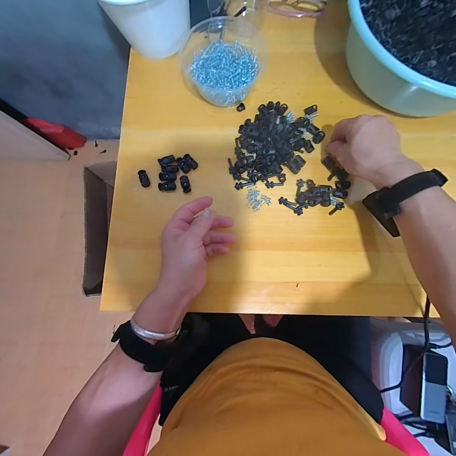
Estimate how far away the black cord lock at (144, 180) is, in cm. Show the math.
Edges: (140, 169), (147, 187)
True span ≈ 3.2 cm
Span in the image = sqrt((147 - 140)^2 + (187 - 169)^2) = 19 px
Focal length ≈ 210 px
Depth = focal length * true span / span in the image = 210 * 3.2 / 19 = 35.4 cm
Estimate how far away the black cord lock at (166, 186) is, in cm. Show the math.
Edges: (157, 186), (176, 186)
True span ≈ 3.0 cm
Span in the image = 176 - 157 = 19 px
Depth = focal length * true span / span in the image = 210 * 3.0 / 19 = 33.2 cm
